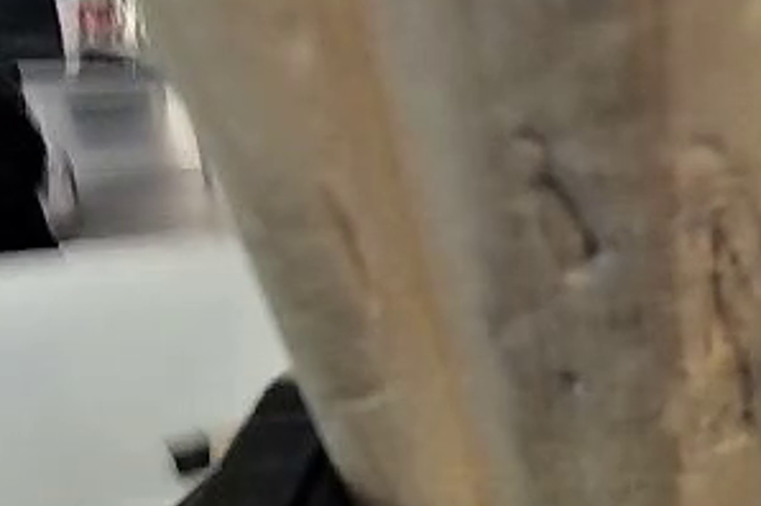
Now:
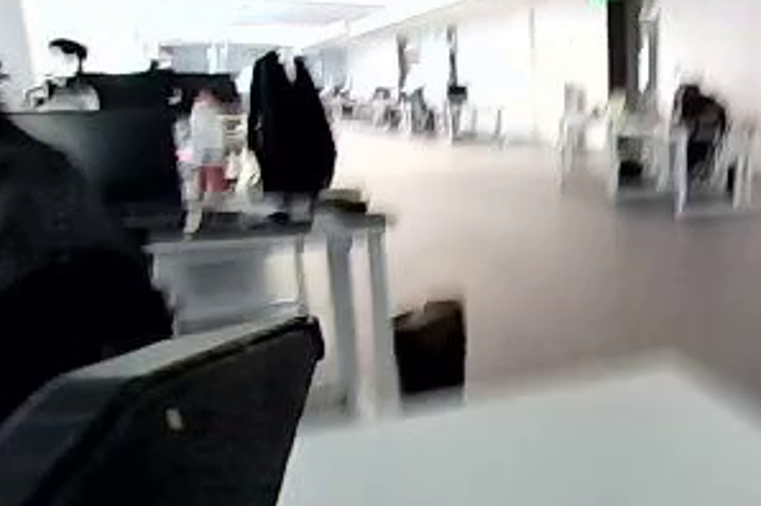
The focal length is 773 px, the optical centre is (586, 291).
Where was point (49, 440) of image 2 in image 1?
on the gripper
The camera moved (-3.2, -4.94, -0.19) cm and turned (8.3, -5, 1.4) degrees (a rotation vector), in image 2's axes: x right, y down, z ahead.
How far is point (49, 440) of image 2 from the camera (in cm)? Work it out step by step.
Match in image 1: it moves with the camera, so can't triangulate
Depth: about 6.3 cm
